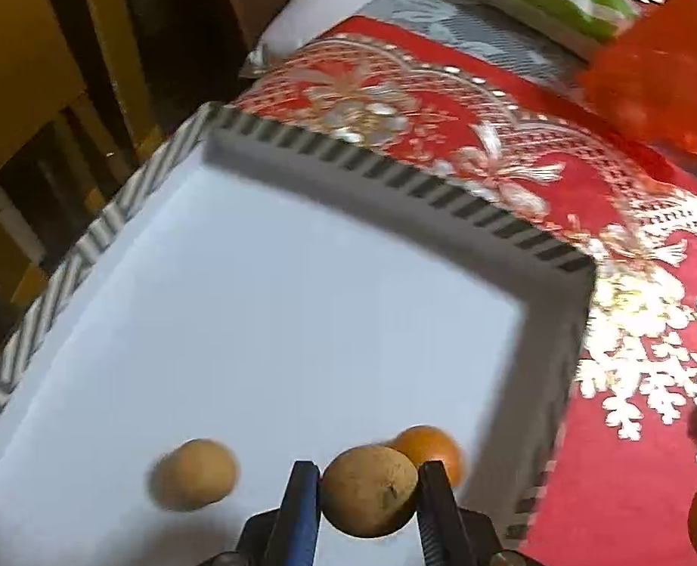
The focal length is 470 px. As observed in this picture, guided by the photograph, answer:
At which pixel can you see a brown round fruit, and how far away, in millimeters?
[369, 490], 100 millimeters

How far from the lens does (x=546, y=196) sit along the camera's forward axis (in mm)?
270

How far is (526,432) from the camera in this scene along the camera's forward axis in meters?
0.185

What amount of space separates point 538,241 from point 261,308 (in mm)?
136

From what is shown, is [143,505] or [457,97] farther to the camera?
[457,97]

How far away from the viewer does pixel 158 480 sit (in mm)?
172

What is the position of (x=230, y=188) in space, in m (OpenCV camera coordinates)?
(-0.065, -0.054, 0.250)

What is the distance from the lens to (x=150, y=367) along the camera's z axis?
0.197m

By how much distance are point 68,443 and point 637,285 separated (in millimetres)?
321

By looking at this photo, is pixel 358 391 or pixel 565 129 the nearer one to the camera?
pixel 358 391

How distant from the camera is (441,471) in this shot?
10.5cm

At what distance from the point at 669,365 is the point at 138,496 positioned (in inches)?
11.20

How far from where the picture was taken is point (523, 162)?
28.5 cm

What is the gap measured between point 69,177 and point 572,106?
2.280 ft

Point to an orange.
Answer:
(433, 446)

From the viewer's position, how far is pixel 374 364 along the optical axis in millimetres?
205

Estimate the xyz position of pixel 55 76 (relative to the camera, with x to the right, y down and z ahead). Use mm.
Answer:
(-357, -269, 450)

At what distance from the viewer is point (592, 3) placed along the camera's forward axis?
33.8 centimetres

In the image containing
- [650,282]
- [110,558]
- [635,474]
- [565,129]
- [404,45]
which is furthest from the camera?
[404,45]
